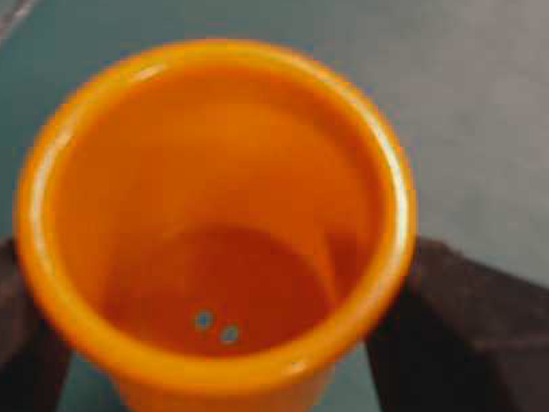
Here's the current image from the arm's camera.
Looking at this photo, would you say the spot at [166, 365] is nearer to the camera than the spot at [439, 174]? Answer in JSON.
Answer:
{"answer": true}
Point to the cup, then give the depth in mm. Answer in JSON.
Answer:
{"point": [213, 225], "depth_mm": 157}
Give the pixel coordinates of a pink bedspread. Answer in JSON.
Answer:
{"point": null}
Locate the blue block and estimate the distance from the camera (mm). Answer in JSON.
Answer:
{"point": null, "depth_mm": null}
